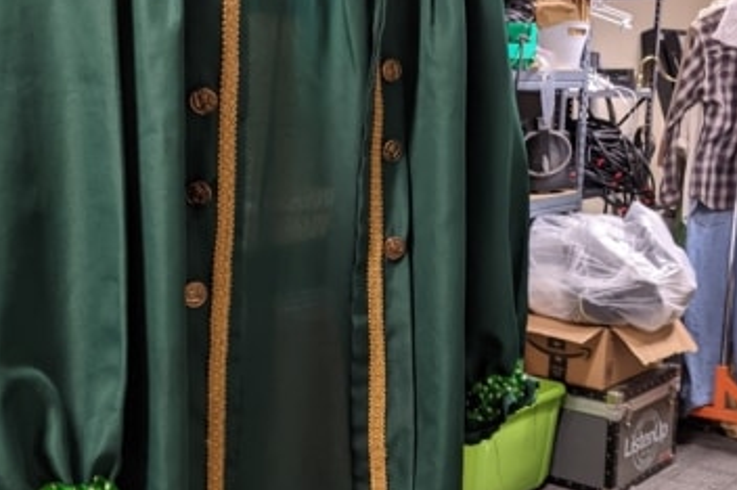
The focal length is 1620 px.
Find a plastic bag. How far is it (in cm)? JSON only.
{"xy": [608, 269], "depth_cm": 465.4}
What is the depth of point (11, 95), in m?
2.508
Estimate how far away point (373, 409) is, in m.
2.764
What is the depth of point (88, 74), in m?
2.517
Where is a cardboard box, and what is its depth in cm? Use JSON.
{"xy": [599, 350], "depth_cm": 467.4}
